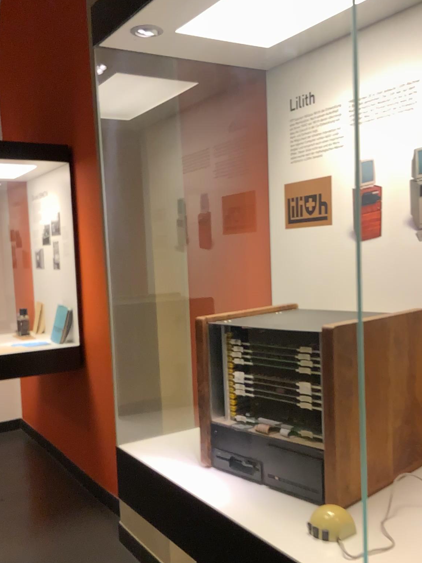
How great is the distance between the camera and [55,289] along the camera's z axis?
12.8ft

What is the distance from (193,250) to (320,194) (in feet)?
2.15

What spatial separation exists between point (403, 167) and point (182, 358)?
1.25 metres

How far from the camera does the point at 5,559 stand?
2751 millimetres

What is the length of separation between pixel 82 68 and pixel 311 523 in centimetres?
278

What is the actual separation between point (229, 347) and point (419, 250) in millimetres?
510

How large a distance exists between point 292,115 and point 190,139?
0.64 meters

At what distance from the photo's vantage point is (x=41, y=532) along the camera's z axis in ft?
9.90

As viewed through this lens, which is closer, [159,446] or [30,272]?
[159,446]

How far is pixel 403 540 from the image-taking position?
1060 mm

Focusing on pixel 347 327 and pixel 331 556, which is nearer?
pixel 331 556

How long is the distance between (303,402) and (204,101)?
1.38m

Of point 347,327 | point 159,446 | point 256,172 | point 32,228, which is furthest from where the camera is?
point 32,228

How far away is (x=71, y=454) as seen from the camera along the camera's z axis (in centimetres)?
386

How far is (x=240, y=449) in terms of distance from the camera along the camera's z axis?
4.49ft

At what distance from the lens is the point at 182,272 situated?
2.42 metres

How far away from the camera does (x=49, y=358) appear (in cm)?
346

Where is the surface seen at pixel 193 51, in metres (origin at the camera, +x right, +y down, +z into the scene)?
(-0.05, -0.61, 1.59)

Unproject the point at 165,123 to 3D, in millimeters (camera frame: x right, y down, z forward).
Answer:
(-185, -641, 2417)

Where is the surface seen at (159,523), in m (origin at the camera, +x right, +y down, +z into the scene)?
(-0.13, 0.61, 1.46)

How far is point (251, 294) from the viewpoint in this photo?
201 centimetres

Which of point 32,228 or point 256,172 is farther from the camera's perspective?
point 32,228

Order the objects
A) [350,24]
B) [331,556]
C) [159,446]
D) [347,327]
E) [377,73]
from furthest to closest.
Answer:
[159,446] > [350,24] > [347,327] > [331,556] > [377,73]
